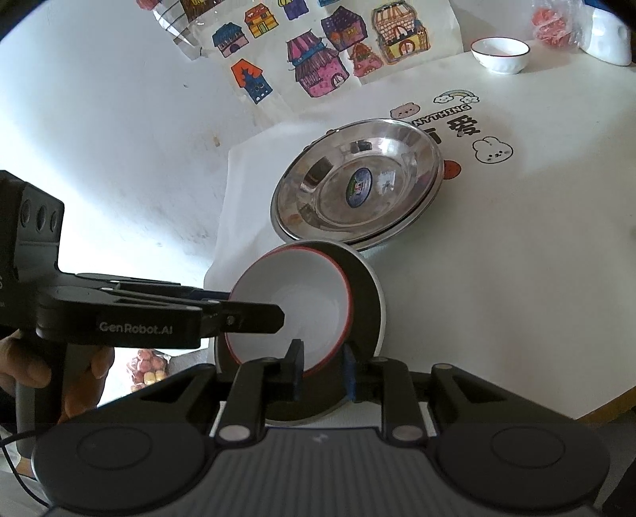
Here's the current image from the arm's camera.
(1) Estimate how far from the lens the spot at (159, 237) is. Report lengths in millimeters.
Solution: 642 millimeters
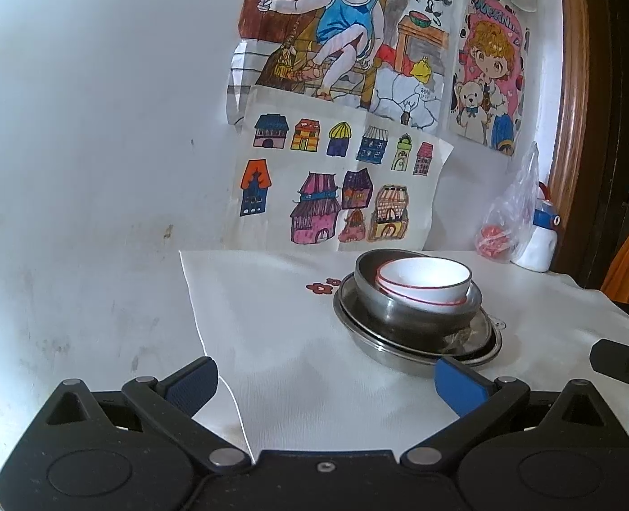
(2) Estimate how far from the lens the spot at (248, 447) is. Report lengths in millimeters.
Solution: 169 millimeters
